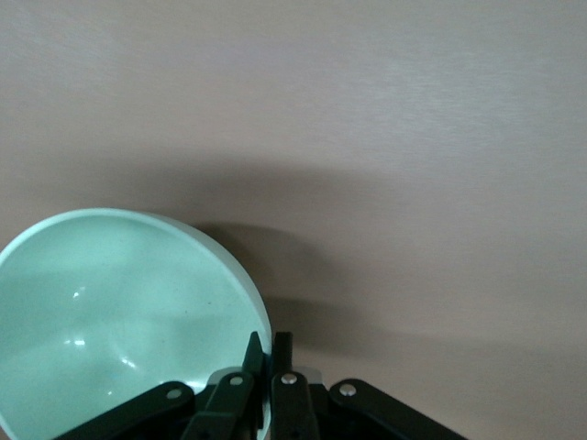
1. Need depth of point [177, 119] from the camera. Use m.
0.183 m
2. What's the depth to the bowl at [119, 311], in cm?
19.4 cm
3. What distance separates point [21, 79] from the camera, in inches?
7.4 in
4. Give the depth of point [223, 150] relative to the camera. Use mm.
183 mm
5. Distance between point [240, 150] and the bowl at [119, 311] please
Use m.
0.111 m
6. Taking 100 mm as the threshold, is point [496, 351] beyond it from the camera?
Yes
